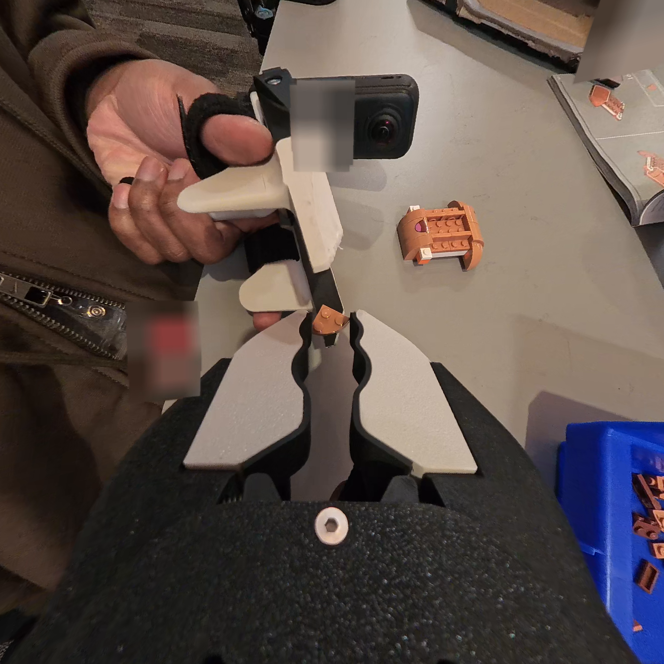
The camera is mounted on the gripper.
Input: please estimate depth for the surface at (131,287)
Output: 193 millimetres
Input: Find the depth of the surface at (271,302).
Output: 171 millimetres
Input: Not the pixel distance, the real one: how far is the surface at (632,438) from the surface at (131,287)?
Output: 316 millimetres
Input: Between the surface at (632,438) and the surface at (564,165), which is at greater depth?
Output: the surface at (564,165)
